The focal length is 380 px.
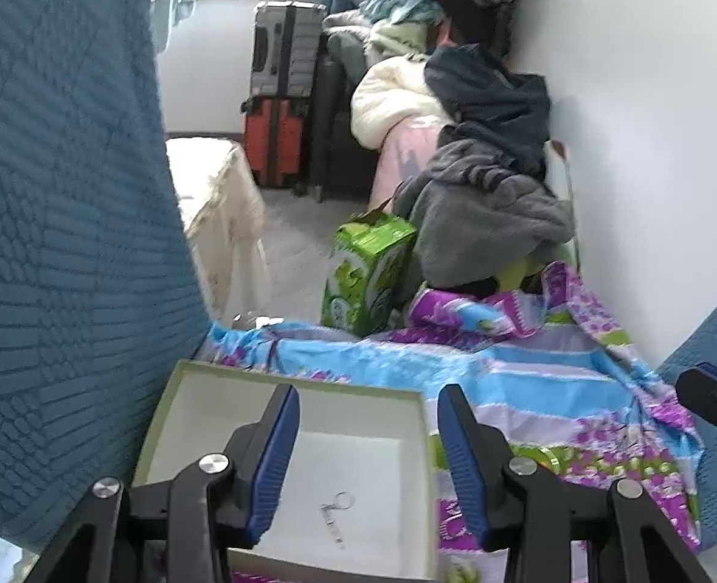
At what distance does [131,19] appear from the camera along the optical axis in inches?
7.67

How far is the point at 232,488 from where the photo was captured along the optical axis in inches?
2.69

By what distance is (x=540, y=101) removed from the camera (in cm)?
89.6

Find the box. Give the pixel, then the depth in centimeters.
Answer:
(171,409), 30.9 centimeters

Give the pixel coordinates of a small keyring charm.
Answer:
(330, 521)

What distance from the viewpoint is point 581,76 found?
0.81 metres

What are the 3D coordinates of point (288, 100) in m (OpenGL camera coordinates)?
(-0.282, 0.761, -1.337)

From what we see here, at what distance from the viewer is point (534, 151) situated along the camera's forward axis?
79.7 centimetres

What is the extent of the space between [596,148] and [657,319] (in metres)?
0.48

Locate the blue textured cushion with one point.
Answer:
(25,215)

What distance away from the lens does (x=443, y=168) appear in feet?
2.59

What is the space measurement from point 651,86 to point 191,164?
0.98 metres

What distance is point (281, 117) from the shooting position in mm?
1385

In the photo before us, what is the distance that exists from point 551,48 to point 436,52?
44.3 centimetres

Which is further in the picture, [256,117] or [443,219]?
[256,117]

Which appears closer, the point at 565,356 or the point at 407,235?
the point at 565,356

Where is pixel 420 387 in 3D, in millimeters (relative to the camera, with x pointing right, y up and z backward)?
(81, -125, -472)

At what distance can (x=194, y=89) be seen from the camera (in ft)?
5.83

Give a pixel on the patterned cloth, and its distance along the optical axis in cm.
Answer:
[524,385], 49.3 cm

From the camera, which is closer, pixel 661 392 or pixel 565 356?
pixel 661 392

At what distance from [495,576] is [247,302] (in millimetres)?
775
